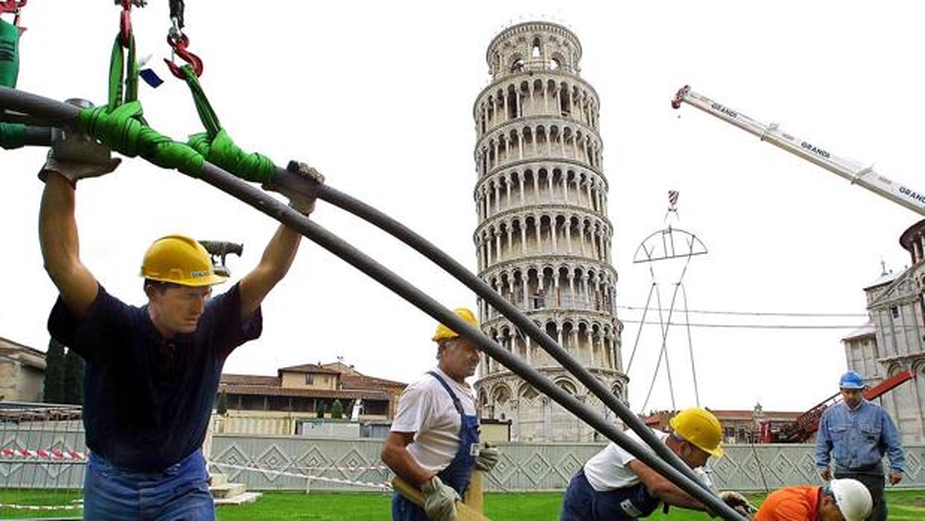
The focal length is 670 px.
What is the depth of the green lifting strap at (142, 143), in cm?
181.3
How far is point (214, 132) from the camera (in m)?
2.012
